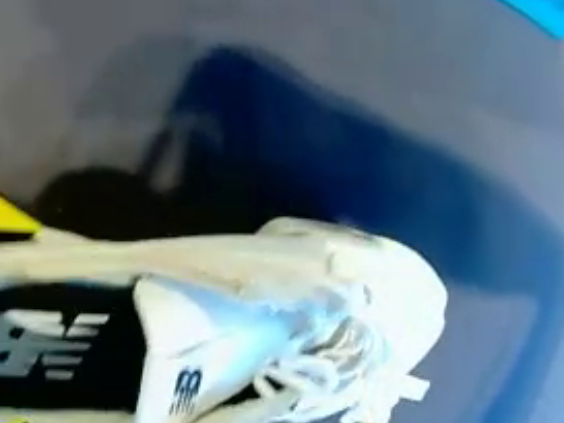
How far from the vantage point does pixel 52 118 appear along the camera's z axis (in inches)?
7.78

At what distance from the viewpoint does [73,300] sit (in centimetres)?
16.6

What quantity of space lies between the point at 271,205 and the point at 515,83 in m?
0.326

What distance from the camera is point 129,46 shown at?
218 millimetres

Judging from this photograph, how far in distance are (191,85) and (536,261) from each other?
1.263 feet

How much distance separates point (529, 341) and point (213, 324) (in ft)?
1.373

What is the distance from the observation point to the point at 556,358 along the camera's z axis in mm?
448

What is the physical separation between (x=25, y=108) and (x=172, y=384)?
16.3cm

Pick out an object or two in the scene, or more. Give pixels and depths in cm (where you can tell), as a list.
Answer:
- laces (339,337)
- tongue (176,370): 11.6 cm
- insole (23,353): 15.2 cm

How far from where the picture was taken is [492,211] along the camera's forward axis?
36.5 centimetres

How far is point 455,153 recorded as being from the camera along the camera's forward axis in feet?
1.115

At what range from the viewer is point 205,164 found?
0.237 meters

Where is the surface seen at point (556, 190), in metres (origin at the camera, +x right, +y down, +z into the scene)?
(0.326, -0.035, 0.439)

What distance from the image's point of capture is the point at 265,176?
254 millimetres

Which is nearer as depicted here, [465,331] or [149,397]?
[149,397]

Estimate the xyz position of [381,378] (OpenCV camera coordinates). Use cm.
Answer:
(5.3, 8.3, 20.7)

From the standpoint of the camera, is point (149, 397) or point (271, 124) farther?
point (271, 124)

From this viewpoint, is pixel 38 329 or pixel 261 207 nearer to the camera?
pixel 38 329
